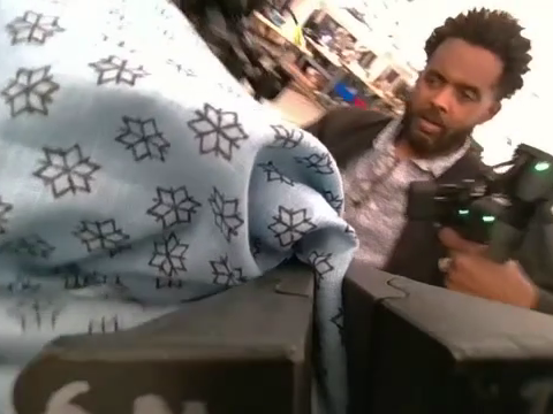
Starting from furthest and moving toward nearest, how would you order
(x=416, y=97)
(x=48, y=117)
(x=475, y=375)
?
1. (x=416, y=97)
2. (x=48, y=117)
3. (x=475, y=375)

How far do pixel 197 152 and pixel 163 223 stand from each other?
0.060 ft

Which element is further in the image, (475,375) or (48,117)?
(48,117)

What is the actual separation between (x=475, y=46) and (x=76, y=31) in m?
0.669

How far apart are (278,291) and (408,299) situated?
0.076ft

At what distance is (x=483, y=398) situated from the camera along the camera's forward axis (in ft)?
0.130

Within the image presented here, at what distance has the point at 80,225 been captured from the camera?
80 millimetres

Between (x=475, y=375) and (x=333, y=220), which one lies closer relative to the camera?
(x=475, y=375)

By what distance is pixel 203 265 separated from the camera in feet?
0.280

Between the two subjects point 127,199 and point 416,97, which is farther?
point 416,97

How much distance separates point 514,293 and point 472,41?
423 millimetres

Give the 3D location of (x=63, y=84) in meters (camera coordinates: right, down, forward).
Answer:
(-0.042, -0.024, 0.074)

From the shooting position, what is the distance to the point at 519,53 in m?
0.582

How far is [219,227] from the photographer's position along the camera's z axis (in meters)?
0.084

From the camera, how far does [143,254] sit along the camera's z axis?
8.5 centimetres

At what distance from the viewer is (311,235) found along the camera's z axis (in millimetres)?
91

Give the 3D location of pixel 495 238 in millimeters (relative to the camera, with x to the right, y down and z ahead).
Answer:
(224, 32, 374)

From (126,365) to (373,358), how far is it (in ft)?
0.144

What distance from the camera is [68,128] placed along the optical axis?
7.6 centimetres

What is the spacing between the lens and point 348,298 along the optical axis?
79 millimetres

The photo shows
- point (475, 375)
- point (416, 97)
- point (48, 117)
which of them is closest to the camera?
point (475, 375)

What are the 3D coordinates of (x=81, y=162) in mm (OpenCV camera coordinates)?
(-40, -9, 78)

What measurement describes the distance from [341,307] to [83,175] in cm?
6.2
